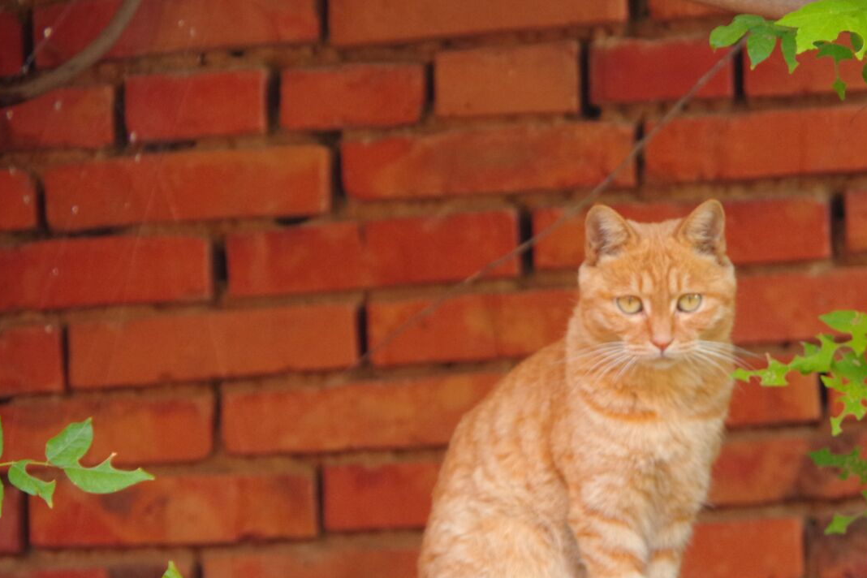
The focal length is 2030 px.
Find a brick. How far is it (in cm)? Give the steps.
Position in the image: (743, 230)
Edges: (535, 233), (828, 227)
Apparent size = √((828 - 535)² + (233 - 227)²) = 293 px
Actual size ≈ 25.7 cm
Distance from the camera = focal length · actual size / apparent size = 2030 · 25.7 / 293 = 178.1 cm
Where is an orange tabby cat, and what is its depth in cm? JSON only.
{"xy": [568, 500], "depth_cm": 150.7}
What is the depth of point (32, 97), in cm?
177.9
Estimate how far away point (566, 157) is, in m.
1.787
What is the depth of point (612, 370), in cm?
153.4
